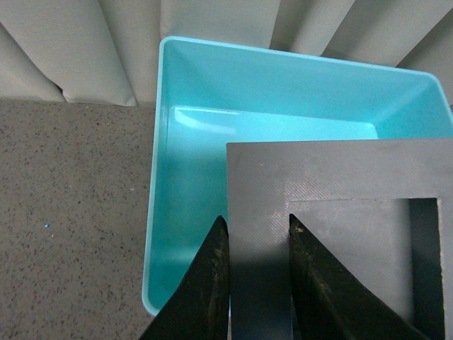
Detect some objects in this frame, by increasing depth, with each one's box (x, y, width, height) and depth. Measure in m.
- gray curtain: [0, 0, 453, 106], 0.253 m
- turquoise plastic bin: [142, 37, 311, 278], 0.340 m

